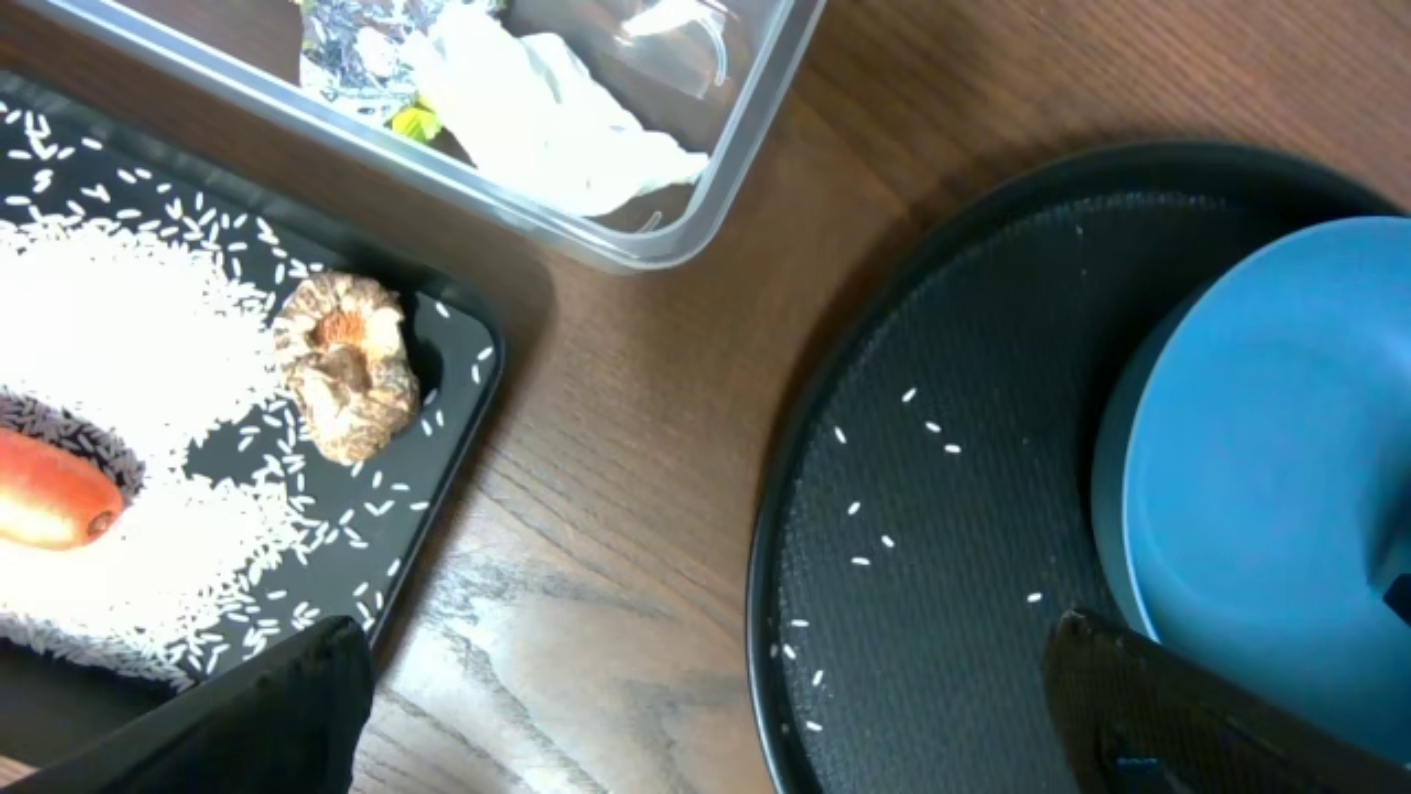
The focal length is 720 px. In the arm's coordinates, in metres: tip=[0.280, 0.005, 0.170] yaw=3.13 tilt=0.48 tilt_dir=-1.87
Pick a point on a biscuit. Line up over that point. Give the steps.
Biscuit: at (345, 362)
Going straight down, the gripper lands at: (639, 486)
Offset right in the picture ~ -0.101 m
Offset up in the picture ~ 0.046 m
Picture right, in the arm's axes = (cos(yaw), sin(yaw)) = (cos(3.13), sin(3.13)) = (-1.000, 0.012)
Picture up, in the arm's axes = (-sin(yaw), cos(yaw)) = (-0.012, -1.000)
Move = offset right * picture right + offset up * picture up = -0.101 * (-1.000, 0.012) + 0.046 * (-0.012, -1.000) = (0.100, -0.047) m
Goal = tip + move = (0.280, 0.005) + (0.100, -0.047) = (0.380, -0.042) m
Distance to move = sqrt(0.100**2 + (-0.047)**2) = 0.110 m
Lined up already (within 0.02 m)? 0.110 >= 0.02, so no
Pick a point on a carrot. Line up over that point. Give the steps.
Carrot: at (45, 486)
Going straight down, the gripper lands at: (639, 486)
Offset right in the picture ~ -0.192 m
Offset up in the picture ~ 0.005 m
Picture right, in the arm's axes = (cos(yaw), sin(yaw)) = (cos(3.13), sin(3.13)) = (-1.000, 0.012)
Picture up, in the arm's axes = (-sin(yaw), cos(yaw)) = (-0.012, -1.000)
Move = offset right * picture right + offset up * picture up = -0.192 * (-1.000, 0.012) + 0.005 * (-0.012, -1.000) = (0.192, -0.007) m
Goal = tip + move = (0.280, 0.005) + (0.192, -0.007) = (0.472, -0.002) m
Distance to move = sqrt(0.192**2 + (-0.007)**2) = 0.192 m
Lined up already (within 0.02 m)? 0.192 >= 0.02, so no
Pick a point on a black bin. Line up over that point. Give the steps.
Black bin: at (442, 462)
Going straight down, the gripper lands at: (639, 486)
Offset right in the picture ~ -0.072 m
Offset up in the picture ~ 0.010 m
Picture right, in the arm's axes = (cos(yaw), sin(yaw)) = (cos(3.13), sin(3.13)) = (-1.000, 0.012)
Picture up, in the arm's axes = (-sin(yaw), cos(yaw)) = (-0.012, -1.000)
Move = offset right * picture right + offset up * picture up = -0.072 * (-1.000, 0.012) + 0.010 * (-0.012, -1.000) = (0.072, -0.011) m
Goal = tip + move = (0.280, 0.005) + (0.072, -0.011) = (0.352, -0.006) m
Distance to move = sqrt(0.072**2 + (-0.011)**2) = 0.073 m
Lined up already (within 0.02 m)? 0.073 >= 0.02, so no
